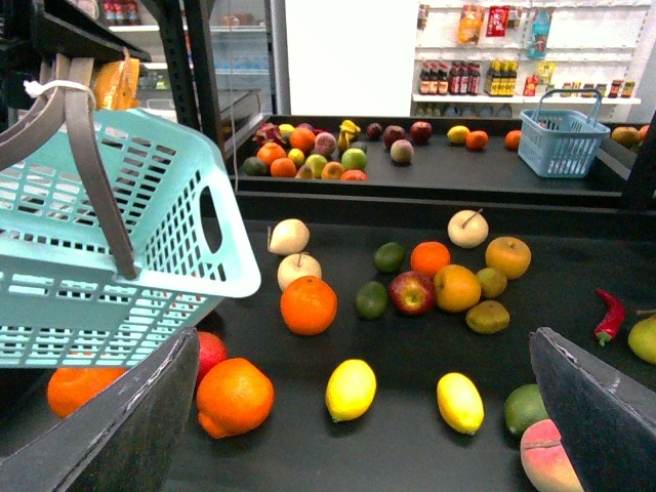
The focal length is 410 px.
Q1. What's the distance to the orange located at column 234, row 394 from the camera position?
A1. 51.2 centimeters

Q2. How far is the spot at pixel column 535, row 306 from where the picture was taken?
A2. 78.5 centimeters

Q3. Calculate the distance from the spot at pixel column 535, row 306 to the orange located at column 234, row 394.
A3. 59.1 centimeters

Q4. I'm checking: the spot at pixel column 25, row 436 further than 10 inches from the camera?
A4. yes

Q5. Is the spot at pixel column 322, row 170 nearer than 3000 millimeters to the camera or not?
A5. yes

